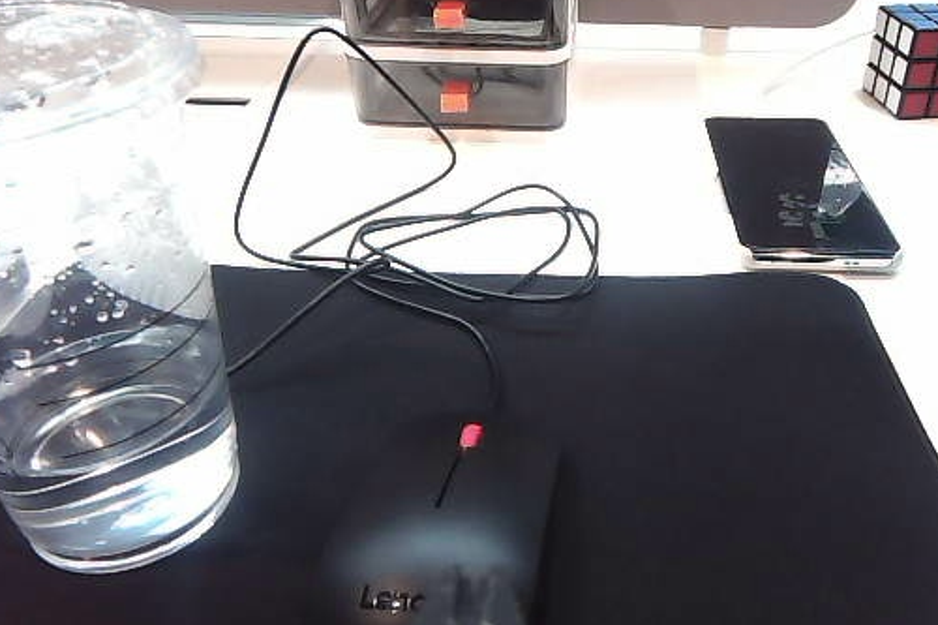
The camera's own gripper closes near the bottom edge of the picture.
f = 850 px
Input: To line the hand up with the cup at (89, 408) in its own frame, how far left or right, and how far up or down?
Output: Left: 11.5 cm, down: 6.6 cm
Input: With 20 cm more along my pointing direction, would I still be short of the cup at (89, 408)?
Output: No
